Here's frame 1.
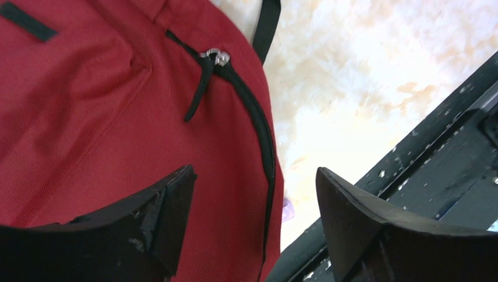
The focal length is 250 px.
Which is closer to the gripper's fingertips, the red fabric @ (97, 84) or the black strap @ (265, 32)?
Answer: The red fabric
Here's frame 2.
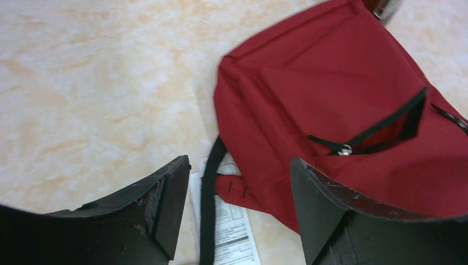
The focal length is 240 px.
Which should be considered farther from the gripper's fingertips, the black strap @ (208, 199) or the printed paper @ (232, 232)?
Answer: The printed paper
